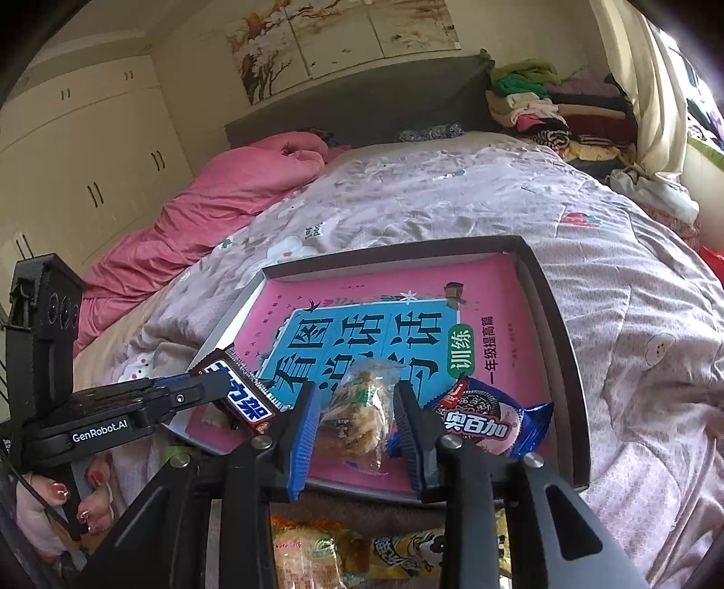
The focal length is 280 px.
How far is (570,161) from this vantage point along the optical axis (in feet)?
3.074

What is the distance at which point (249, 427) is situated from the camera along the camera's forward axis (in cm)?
16.7

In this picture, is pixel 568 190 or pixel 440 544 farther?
pixel 568 190

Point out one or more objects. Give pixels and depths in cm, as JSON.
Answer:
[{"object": "shallow dark-rimmed tray", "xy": [561, 345], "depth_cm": 14.1}, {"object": "pink duvet", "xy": [213, 200], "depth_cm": 63.9}, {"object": "dark chocolate bar", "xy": [240, 390], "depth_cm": 17.8}]

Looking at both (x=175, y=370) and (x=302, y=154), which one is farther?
(x=302, y=154)

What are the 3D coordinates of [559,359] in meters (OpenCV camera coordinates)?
(0.128, 0.027, 0.142)

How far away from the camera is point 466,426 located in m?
0.125

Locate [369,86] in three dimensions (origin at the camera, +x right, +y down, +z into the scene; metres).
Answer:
(0.073, -1.625, 1.466)

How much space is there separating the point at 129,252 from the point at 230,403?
682mm

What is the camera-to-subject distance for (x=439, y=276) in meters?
0.259

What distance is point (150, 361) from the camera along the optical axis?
1.059 ft

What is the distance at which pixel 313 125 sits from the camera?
1707 mm

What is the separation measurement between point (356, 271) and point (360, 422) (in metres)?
0.196

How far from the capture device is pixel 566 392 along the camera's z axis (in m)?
0.124

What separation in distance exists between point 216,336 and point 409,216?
1.124 ft

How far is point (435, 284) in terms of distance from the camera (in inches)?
9.95

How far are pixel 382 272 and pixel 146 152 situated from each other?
9.344ft

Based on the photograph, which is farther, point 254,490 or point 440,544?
point 440,544
